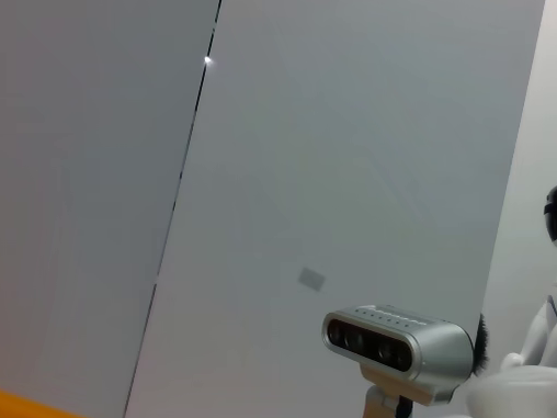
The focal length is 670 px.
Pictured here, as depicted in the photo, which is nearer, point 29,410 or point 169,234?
point 29,410

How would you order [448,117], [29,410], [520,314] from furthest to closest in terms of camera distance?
[520,314] > [448,117] > [29,410]

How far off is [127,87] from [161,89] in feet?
0.235

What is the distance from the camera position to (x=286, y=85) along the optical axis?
844 millimetres

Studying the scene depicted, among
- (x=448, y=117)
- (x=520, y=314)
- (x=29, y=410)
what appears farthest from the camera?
(x=520, y=314)

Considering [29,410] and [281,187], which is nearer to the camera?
[29,410]

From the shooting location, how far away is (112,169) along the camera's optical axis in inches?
28.20

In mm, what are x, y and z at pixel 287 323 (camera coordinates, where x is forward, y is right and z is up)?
(821, 11, -141)

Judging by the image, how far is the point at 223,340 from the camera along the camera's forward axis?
2.744 ft

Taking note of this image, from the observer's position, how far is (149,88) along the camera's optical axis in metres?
0.753

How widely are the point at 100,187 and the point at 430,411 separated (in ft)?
1.484

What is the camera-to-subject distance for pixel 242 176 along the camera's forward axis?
0.847m

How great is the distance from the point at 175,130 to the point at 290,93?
15.0cm

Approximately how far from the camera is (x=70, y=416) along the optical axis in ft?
1.806

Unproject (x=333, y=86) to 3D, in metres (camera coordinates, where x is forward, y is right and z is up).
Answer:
(0.831, 0.069, 0.153)

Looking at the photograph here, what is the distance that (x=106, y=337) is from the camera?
2.564 ft

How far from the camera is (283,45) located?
84.9 centimetres

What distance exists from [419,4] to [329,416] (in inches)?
20.04

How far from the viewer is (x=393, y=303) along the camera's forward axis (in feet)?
2.608

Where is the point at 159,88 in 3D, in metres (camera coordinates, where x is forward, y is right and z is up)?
(0.775, -0.137, 0.139)

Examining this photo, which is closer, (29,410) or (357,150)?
(29,410)

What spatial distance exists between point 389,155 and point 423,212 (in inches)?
3.17

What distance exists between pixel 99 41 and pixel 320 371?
1.476 feet
